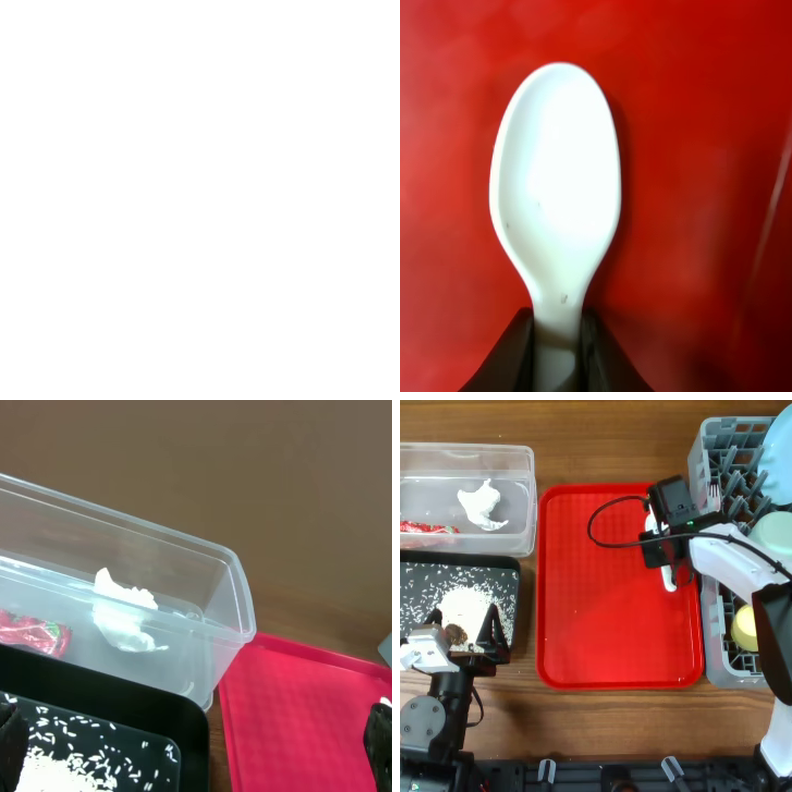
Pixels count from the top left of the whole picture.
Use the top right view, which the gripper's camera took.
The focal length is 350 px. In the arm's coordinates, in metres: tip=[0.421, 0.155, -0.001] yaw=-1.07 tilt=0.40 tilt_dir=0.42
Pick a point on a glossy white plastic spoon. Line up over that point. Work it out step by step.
Glossy white plastic spoon: pixel (558, 186)
Going straight down, the gripper lands at: (555, 325)
Error right in the picture ~ 0.001 m
Error up in the picture ~ 0.038 m
Picture right, in the arm's axes = (cos(yaw), sin(yaw)) = (cos(-1.07), sin(-1.07)) = (0.480, -0.877)
Picture up, in the arm's axes = (-sin(yaw), cos(yaw)) = (0.877, 0.480)
Move = error right * picture right + error up * picture up = 0.001 * (0.480, -0.877) + 0.038 * (0.877, 0.480) = (0.034, 0.017) m
New position = tip + move = (0.421, 0.155) + (0.034, 0.017) = (0.455, 0.172) m
Distance to move = sqrt(0.034**2 + 0.017**2) = 0.038 m
Lined up already (within 0.02 m)? 0.038 >= 0.02, so no
